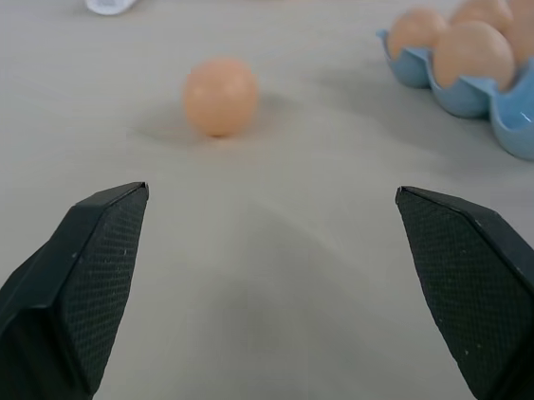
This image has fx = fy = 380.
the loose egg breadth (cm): 4
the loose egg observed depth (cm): 19
